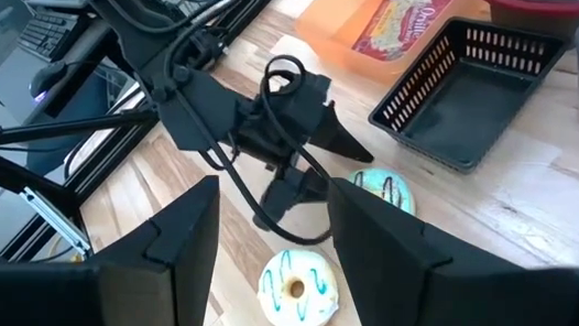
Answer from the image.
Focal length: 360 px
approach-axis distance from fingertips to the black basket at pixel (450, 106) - 29 centimetres
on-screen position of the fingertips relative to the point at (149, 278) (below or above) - above
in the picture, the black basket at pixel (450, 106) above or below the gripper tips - above
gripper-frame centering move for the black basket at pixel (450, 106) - right: 22 centimetres / down: 6 centimetres
